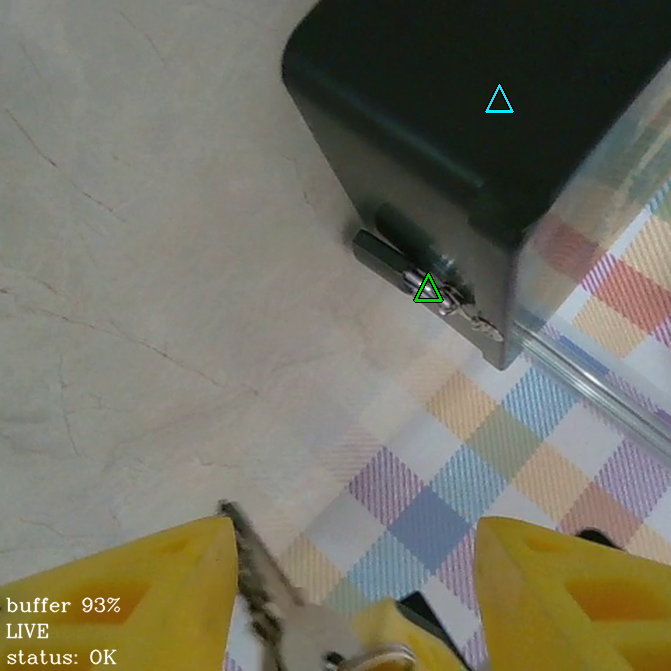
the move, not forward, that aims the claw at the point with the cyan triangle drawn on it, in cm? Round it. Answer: Move 3 centimetres to the right and 7 centimetres up.
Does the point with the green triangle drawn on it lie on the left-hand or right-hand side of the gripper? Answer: Right.
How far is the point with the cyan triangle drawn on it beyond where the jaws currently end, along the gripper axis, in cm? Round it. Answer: Looks like 7 centimetres.
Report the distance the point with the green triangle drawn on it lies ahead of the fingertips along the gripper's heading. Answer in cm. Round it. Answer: About 16 centimetres.
